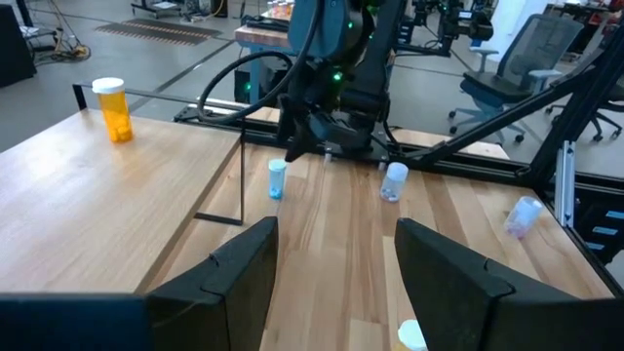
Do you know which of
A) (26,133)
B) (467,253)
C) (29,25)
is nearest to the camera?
(467,253)

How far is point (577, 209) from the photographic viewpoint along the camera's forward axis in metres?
0.62

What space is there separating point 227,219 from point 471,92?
2.90 meters

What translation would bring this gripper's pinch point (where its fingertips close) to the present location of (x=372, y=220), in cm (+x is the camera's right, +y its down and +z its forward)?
(8.2, 4.8, 38.8)

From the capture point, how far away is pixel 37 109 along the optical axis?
2304 mm

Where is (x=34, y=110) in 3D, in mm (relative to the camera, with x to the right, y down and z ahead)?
(-2056, -496, 2298)

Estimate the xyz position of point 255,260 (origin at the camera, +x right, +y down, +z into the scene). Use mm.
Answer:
(-14, 19, 74)

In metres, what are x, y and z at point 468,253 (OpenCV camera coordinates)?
(0.039, 0.019, 0.079)

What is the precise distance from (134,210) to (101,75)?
3438mm

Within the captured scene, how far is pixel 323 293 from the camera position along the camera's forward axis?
379mm

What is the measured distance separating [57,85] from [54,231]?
3.29 meters

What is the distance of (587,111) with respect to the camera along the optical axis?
52.4 centimetres

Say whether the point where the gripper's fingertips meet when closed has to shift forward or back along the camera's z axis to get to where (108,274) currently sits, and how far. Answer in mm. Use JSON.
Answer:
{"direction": "forward", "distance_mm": 96}

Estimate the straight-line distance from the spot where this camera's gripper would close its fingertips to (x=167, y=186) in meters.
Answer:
0.23

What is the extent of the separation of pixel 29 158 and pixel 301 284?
30.7cm

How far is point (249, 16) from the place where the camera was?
1.72m

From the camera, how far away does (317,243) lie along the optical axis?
445 millimetres

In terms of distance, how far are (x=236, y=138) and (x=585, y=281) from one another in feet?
1.69

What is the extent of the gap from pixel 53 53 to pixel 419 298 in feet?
14.35

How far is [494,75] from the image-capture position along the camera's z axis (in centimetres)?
291.0

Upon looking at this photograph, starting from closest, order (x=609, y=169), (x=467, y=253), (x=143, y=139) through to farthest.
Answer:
(x=467, y=253) → (x=143, y=139) → (x=609, y=169)

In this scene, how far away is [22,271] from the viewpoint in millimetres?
199

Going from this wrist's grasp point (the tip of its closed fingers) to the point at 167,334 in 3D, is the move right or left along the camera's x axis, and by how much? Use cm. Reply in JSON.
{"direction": "left", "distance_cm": 2.7}

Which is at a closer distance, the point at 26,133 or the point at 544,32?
the point at 26,133

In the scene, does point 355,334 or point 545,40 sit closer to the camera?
point 355,334

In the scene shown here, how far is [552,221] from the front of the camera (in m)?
0.55
